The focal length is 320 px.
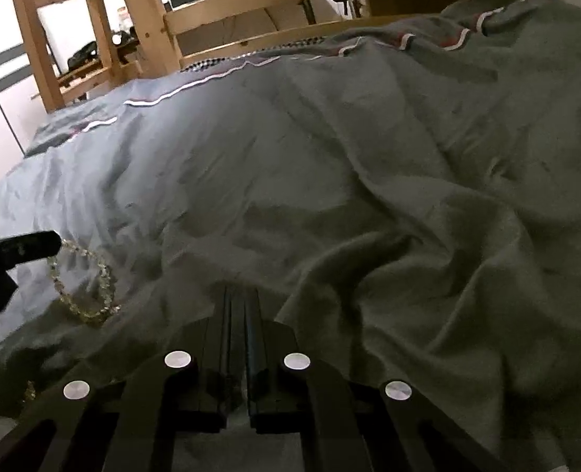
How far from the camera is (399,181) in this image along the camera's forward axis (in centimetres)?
19.1

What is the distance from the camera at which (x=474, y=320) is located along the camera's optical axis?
0.392 feet

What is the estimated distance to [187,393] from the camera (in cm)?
6.8

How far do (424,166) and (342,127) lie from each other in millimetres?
82

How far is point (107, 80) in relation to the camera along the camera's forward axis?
73.0 centimetres

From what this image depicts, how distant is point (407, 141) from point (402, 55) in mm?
210

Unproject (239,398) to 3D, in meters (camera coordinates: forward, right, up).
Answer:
(0.118, -0.018, -0.066)

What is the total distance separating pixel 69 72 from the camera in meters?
1.43

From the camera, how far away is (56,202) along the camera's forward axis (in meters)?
0.31

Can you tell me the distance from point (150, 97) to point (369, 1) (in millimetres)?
616

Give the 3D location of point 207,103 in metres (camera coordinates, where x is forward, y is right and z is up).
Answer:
(0.385, -0.103, 0.171)

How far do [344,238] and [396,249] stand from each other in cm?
3.4

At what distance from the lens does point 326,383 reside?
0.234ft

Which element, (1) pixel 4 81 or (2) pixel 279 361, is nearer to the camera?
(2) pixel 279 361

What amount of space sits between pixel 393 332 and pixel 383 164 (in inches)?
4.79

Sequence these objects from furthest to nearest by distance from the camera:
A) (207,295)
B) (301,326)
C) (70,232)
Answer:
(70,232) > (207,295) > (301,326)

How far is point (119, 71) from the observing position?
0.76m

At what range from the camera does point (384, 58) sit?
32.0 centimetres

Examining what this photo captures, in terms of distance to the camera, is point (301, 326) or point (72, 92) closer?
point (301, 326)

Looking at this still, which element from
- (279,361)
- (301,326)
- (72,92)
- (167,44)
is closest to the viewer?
(279,361)

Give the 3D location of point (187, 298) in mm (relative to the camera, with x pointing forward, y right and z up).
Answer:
(175, -57, -36)

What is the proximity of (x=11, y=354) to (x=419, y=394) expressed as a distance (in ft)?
0.78

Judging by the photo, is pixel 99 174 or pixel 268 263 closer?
pixel 268 263
